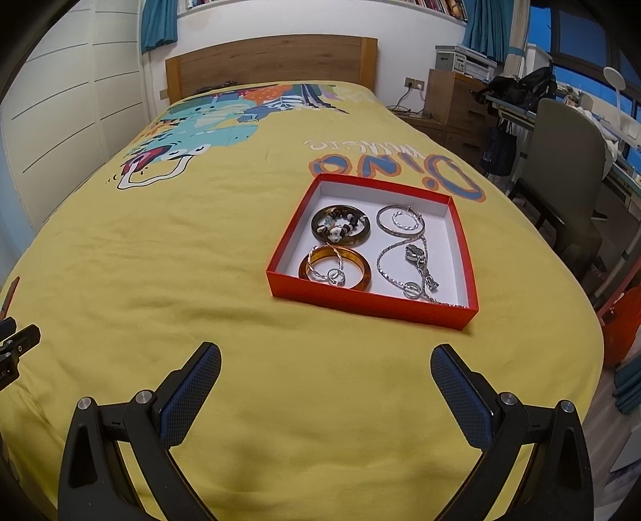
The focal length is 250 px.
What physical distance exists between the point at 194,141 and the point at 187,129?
11.10 inches

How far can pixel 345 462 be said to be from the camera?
135mm

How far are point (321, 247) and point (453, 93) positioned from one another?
171.0 cm

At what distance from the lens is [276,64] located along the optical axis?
1241mm

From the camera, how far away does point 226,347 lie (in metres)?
0.199

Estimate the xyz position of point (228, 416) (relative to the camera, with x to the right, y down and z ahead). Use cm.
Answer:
(-7.3, 10.8, 15.5)

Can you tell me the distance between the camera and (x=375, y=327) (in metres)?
0.213

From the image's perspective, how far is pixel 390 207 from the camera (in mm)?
350

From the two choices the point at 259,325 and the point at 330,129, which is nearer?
the point at 259,325

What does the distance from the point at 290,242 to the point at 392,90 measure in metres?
1.913

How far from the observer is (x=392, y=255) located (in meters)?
0.288

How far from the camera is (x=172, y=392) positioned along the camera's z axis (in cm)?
6.6

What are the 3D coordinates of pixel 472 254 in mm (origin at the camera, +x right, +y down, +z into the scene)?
(196, -26, 287)

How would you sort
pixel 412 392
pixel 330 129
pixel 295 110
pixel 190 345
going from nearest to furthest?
pixel 412 392 < pixel 190 345 < pixel 330 129 < pixel 295 110

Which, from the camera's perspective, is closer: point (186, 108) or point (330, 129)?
point (330, 129)

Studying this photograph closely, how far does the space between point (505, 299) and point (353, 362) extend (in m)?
0.201

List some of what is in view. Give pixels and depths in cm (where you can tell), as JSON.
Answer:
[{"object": "red box", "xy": [371, 299], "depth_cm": 21.1}, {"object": "tangled silver chain", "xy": [417, 261]}, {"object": "yellow bed", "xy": [200, 249], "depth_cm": 28.6}, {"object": "amber bangle", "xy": [335, 271]}, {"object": "dark bangle", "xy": [341, 229]}]

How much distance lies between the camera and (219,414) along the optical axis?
0.155m
